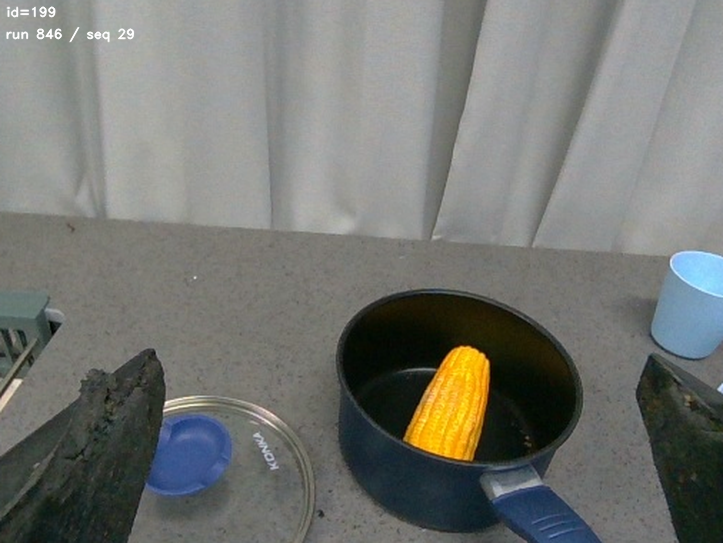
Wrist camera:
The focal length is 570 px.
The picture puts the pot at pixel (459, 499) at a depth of 36 centimeters.
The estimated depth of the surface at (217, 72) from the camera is 59 centimeters.
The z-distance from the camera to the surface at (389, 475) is 37 centimeters.
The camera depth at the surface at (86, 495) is 7 centimeters.
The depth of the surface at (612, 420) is 49 centimeters.
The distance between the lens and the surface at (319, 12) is 57 centimeters.
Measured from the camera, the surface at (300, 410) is 47 centimeters away.
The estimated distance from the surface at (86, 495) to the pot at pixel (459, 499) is 32 centimeters.
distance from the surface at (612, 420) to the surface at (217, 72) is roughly 51 centimeters
